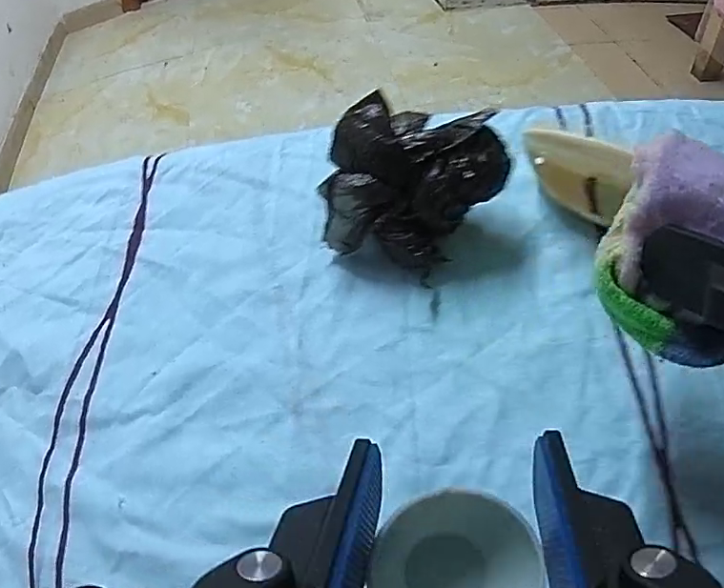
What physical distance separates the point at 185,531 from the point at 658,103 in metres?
0.30

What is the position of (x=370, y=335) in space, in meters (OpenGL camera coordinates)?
(0.003, -0.015, -0.207)

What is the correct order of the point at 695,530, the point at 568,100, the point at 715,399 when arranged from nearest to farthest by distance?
the point at 695,530, the point at 715,399, the point at 568,100

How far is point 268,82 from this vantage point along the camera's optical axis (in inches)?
64.89

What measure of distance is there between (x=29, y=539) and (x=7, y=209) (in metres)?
0.17

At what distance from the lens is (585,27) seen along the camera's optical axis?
1.76 meters

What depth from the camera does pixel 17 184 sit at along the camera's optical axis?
59.40 inches

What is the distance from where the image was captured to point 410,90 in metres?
1.57

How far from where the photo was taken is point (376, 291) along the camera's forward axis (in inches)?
8.61

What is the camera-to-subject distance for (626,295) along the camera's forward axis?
13.4cm

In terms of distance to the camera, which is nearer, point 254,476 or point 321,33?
point 254,476

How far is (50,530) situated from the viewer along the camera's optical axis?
0.557 feet

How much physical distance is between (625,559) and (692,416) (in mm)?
128

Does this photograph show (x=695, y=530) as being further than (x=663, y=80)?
No

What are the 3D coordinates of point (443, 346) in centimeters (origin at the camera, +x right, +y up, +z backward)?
(2.8, -1.8, -20.2)

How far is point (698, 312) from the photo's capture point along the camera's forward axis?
0.11 m

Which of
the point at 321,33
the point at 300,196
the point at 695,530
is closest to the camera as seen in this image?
the point at 695,530

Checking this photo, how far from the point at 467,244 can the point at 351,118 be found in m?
0.07

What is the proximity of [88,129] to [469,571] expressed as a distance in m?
1.84

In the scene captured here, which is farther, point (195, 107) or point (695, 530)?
point (195, 107)

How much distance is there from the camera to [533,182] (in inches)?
9.69

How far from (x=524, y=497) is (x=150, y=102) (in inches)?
69.93

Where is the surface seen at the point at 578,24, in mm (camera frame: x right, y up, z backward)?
(717, 948, -1777)
